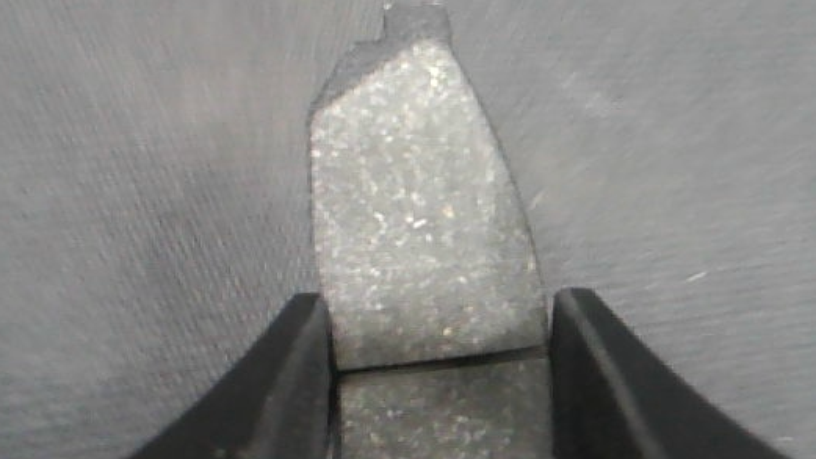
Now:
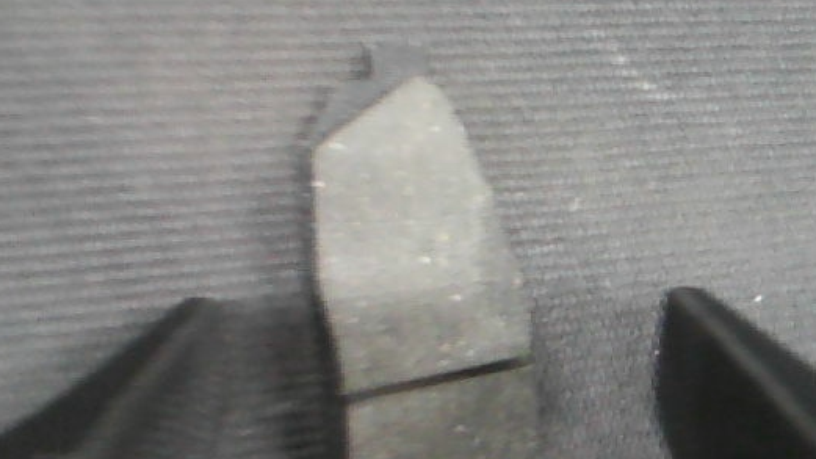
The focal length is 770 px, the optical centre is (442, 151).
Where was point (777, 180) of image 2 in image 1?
[710, 176]
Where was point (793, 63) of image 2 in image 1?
[719, 76]
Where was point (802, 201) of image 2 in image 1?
[733, 193]
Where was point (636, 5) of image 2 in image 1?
[581, 33]
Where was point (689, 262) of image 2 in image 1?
[637, 248]
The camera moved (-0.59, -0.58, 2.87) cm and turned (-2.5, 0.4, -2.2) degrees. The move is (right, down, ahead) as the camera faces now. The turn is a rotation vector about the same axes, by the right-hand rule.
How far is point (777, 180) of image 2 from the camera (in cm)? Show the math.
In image 1: (710, 176)
Lens distortion: small
With the camera's turn undone = (710, 176) rotated by (2.5, -0.4, 2.2) degrees = (703, 153)
Parallax in x = 703 - 777 = -74 px
Pixels from centre = 703 - 442 = 261 px
Depth = (focal length * move right - pixels from centre * move ahead) / parallax = (770 * (-0.59) - 261 * 2.87) / (-74) = (-454.3 - 749.07) / (-74) = -1203.37 / (-74) = 16.3 cm
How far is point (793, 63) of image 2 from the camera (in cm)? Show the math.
In image 1: (719, 76)
Lens distortion: small
With the camera's turn undone = (719, 76) rotated by (2.5, -0.4, 2.2) degrees = (718, 53)
Parallax in x = 718 - 793 = -75 px
Pixels from centre = 718 - 442 = 276 px
Depth = (focal length * move right - pixels from centre * move ahead) / parallax = (770 * (-0.59) - 276 * 2.87) / (-75) = (-454.3 - 792.12) / (-75) = -1246.42 / (-75) = 16.6 cm
